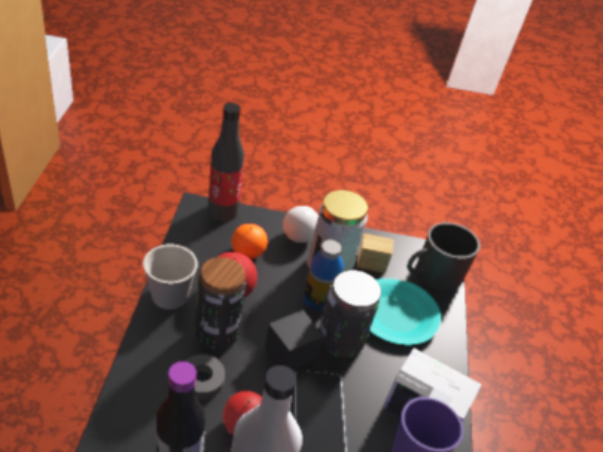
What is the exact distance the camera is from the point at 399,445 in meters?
0.878

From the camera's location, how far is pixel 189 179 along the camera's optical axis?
2.467 meters

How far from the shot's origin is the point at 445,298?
119.1 cm

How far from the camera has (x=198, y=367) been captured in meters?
0.987

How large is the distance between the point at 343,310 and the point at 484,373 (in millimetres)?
1164

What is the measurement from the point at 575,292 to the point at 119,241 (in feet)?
5.051

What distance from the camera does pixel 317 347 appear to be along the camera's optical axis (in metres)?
1.019

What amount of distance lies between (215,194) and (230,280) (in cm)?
30.3

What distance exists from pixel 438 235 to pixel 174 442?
65.7cm

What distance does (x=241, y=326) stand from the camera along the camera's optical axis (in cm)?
107.3

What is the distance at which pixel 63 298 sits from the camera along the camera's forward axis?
6.427 ft

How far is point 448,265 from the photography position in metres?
1.163

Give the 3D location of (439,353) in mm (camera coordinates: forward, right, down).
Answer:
(1096, 225, 208)

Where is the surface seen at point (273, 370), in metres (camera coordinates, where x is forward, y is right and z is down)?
(0.654, -0.028, 0.145)

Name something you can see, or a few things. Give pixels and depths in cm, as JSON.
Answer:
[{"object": "block", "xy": [375, 253], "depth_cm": 118.7}, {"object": "plate", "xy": [405, 312], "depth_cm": 114.5}, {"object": "cup", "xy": [428, 430], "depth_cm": 92.3}, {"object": "ball", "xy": [300, 223], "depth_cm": 119.5}]
